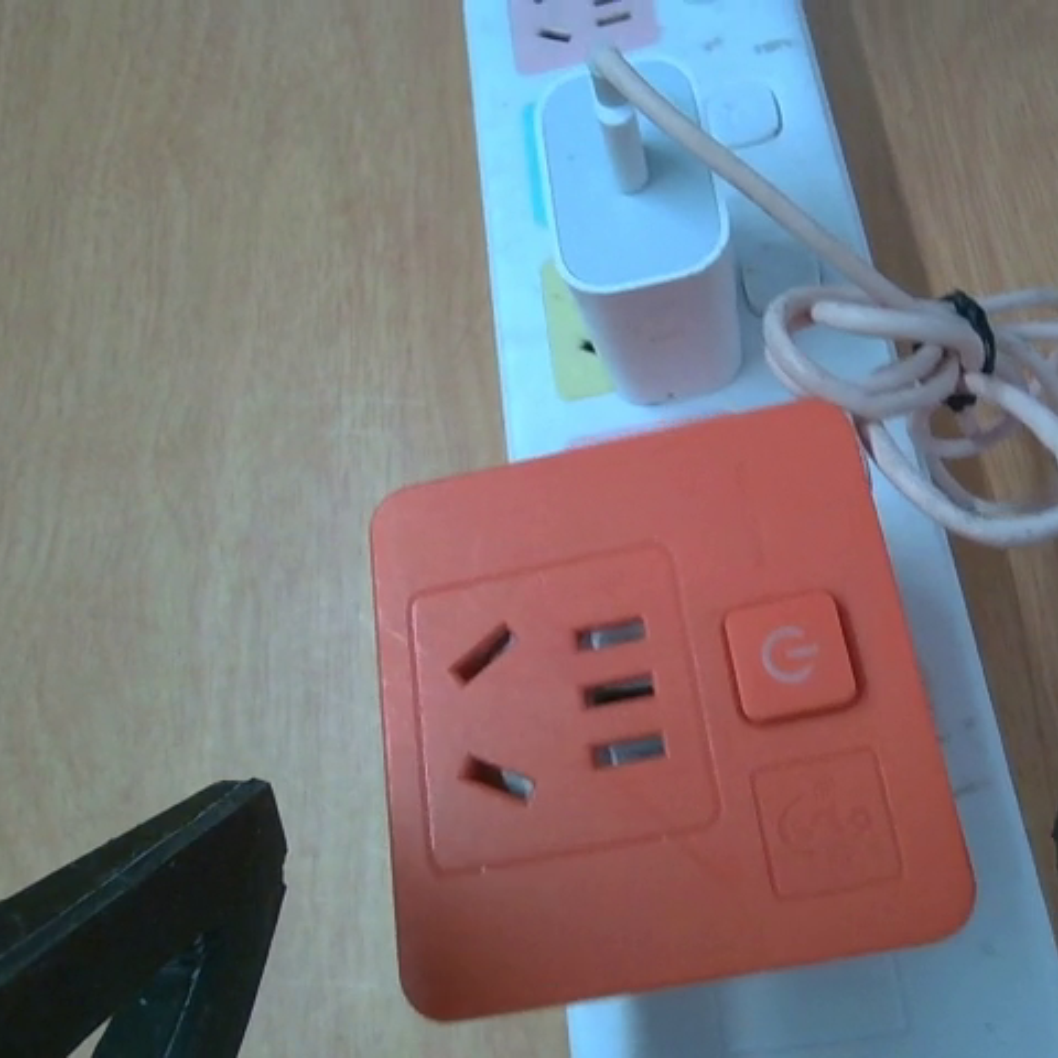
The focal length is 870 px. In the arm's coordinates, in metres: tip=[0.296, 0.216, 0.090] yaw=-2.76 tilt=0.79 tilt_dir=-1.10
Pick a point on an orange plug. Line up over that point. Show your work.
Orange plug: at (655, 717)
Where the gripper would land: (665, 830)
Offset right in the picture: about 0.000 m
Offset up in the picture: about 0.011 m
Picture right, in the arm's axes = (cos(yaw), sin(yaw)) = (cos(-2.76), sin(-2.76)) = (-0.928, -0.372)
Picture up, in the arm's axes = (-sin(yaw), cos(yaw)) = (0.372, -0.928)
Move = offset right * picture right + offset up * picture up = 0.000 * (-0.928, -0.372) + 0.011 * (0.372, -0.928) = (0.004, -0.010) m
Goal = tip + move = (0.296, 0.216) + (0.004, -0.010) = (0.300, 0.206) m
Length of the move = sqrt(0.004^2 + (-0.010)^2) = 0.011 m
Lined up before moving (within 0.02 m)? 0.011 < 0.02, so yes
